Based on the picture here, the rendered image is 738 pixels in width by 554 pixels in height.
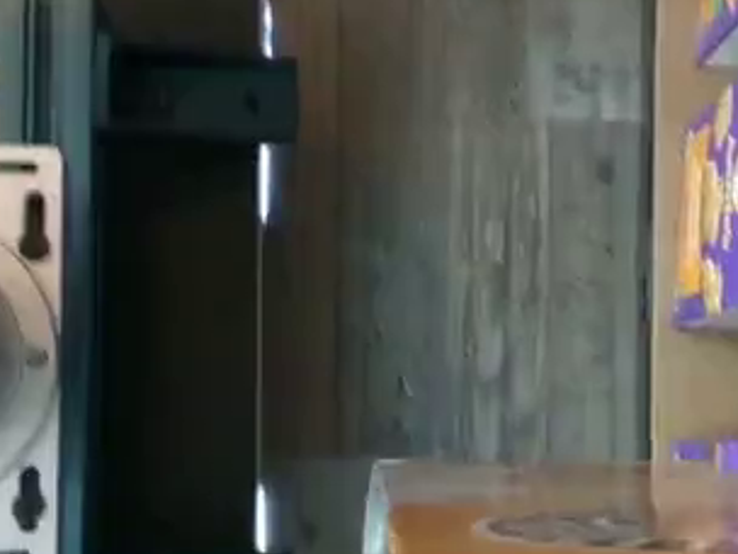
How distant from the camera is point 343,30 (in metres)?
1.079

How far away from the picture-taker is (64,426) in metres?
0.649

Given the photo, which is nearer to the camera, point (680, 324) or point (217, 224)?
point (217, 224)

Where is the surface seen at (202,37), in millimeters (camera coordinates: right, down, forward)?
(-83, -119, 737)

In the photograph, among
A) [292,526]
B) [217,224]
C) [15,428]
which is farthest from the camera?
[292,526]

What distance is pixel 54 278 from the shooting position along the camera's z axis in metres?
0.652

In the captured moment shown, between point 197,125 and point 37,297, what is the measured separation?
116 millimetres

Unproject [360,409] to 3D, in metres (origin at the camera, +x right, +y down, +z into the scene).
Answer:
(-0.006, 0.095, 1.045)

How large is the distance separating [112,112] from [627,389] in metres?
0.497

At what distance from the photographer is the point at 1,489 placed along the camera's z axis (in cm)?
64.1

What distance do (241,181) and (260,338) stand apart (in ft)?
0.260

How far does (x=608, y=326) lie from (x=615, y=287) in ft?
0.095

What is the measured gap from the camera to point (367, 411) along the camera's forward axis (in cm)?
104.5

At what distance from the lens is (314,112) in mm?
1071

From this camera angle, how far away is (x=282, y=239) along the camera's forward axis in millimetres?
1059

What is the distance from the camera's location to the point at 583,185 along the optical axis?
106.7 cm

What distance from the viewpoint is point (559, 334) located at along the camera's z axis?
1.054 meters

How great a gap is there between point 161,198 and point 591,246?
42.6 centimetres

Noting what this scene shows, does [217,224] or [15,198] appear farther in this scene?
[217,224]

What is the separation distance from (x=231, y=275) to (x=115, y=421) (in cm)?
9.1

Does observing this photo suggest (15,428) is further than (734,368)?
No

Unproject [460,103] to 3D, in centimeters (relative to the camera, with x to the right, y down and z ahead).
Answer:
(6.7, -12.7, 107.3)

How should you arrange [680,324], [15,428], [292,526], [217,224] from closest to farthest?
[15,428], [217,224], [680,324], [292,526]
